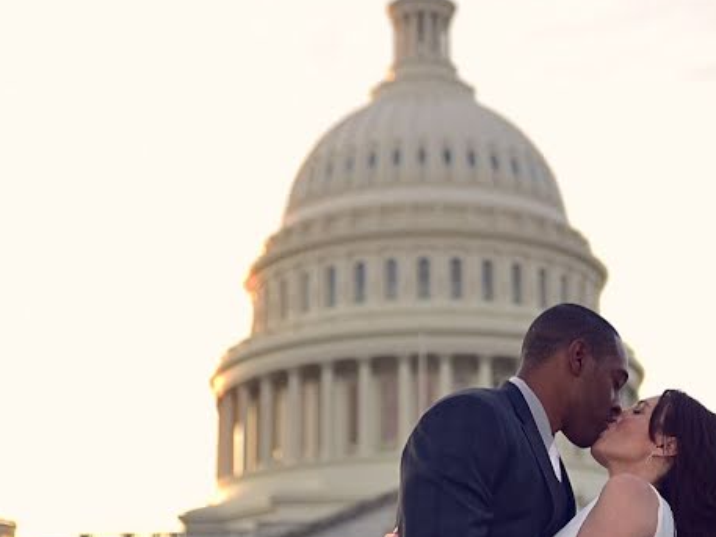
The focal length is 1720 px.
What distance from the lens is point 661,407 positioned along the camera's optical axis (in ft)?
24.3

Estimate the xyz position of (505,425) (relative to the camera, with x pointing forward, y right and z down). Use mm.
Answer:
(7146, 614, 654)

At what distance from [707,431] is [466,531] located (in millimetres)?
1332

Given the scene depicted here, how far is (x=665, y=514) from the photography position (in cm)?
709

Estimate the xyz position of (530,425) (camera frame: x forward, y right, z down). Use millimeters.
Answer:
(7501, 755, 687)

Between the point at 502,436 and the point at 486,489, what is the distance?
0.26m

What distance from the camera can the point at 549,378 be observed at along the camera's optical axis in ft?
25.1

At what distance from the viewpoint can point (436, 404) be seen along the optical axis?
7.28 meters

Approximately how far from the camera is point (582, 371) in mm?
7573

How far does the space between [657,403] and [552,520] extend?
69 centimetres

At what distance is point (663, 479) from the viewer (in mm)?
7432

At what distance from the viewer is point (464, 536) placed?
674 cm

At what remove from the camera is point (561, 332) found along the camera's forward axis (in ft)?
25.0

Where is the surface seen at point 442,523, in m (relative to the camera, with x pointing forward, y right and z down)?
(6.74, 0.33, 1.01)

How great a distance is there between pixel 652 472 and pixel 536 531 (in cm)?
58

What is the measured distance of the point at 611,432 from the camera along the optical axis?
750 centimetres

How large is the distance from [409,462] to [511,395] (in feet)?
2.64

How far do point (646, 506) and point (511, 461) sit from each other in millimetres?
589
